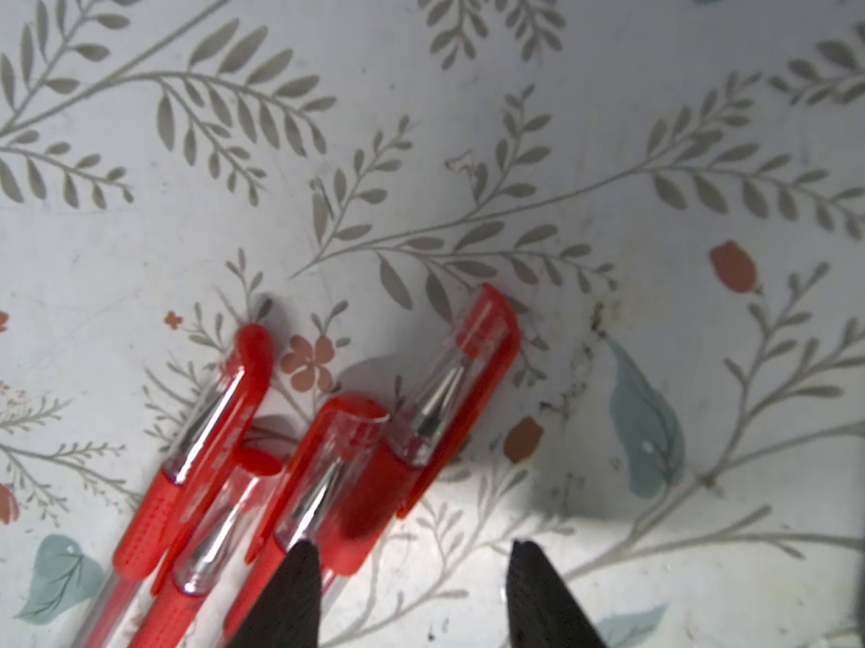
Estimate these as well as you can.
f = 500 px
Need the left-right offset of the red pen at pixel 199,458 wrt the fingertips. left 0.047 m
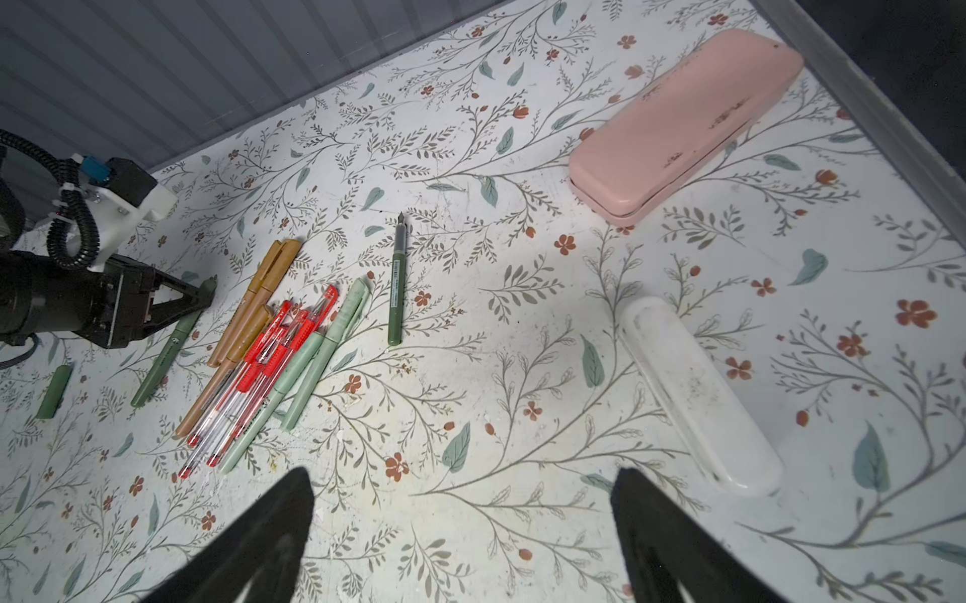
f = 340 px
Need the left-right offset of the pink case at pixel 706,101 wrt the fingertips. right 0.171 m
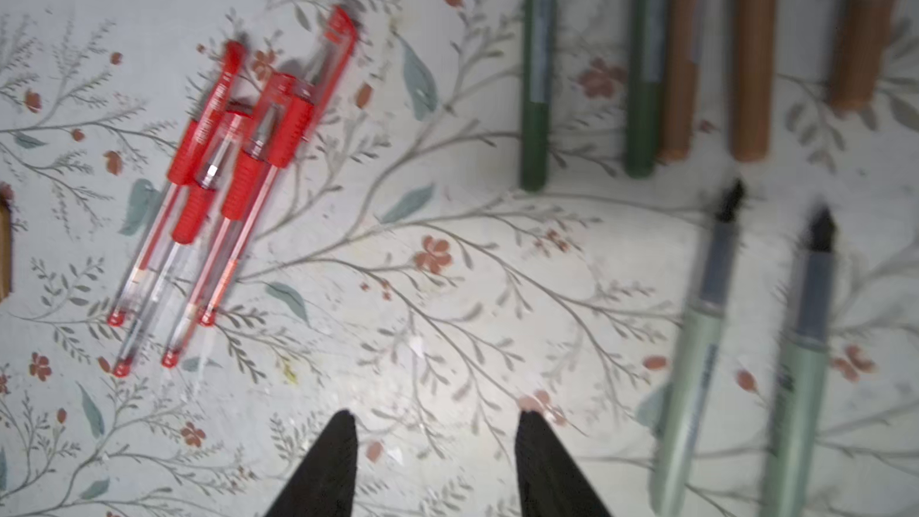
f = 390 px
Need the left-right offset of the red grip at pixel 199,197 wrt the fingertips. left 0.111 m
